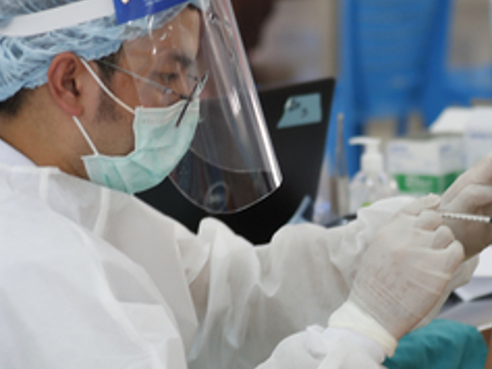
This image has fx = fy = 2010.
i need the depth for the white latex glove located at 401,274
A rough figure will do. 167 cm
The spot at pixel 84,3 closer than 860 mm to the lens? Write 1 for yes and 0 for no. 0
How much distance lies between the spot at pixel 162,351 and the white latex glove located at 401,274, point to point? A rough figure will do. 22 cm
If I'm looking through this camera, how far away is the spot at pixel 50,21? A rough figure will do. 161 cm
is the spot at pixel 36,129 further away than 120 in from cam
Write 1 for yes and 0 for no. 0
